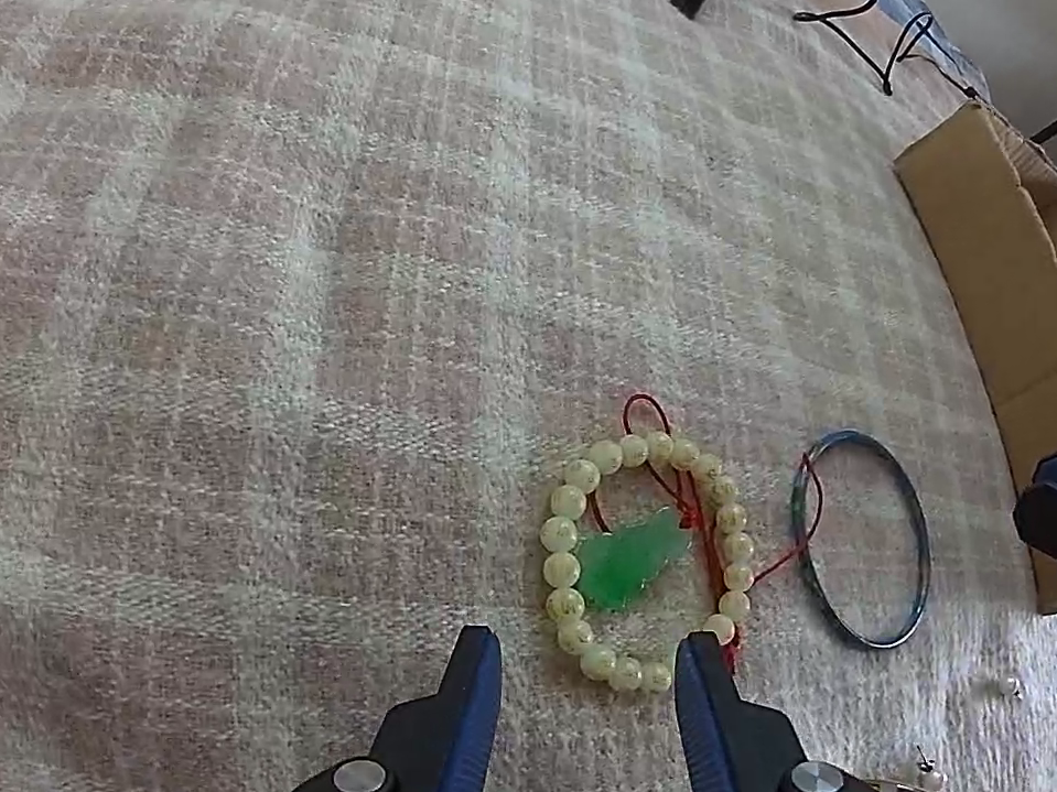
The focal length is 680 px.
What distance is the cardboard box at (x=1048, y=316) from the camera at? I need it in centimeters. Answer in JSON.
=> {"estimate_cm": 24.4}
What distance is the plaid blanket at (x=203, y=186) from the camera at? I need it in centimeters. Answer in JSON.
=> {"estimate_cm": 12.7}
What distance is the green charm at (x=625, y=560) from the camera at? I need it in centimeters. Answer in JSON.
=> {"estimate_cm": 15.3}
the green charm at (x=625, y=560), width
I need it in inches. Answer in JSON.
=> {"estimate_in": 0.6}
